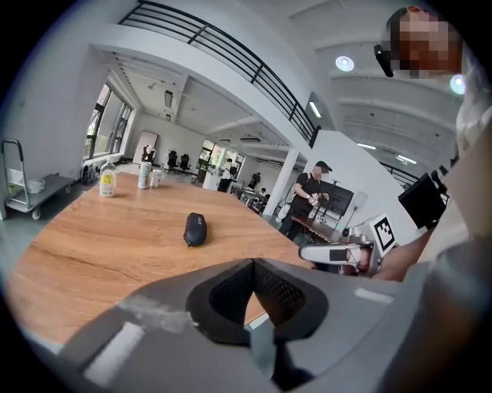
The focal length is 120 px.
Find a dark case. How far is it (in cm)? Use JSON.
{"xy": [196, 229], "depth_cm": 31.5}
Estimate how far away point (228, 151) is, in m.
5.262
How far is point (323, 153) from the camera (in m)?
3.185
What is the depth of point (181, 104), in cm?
268.1
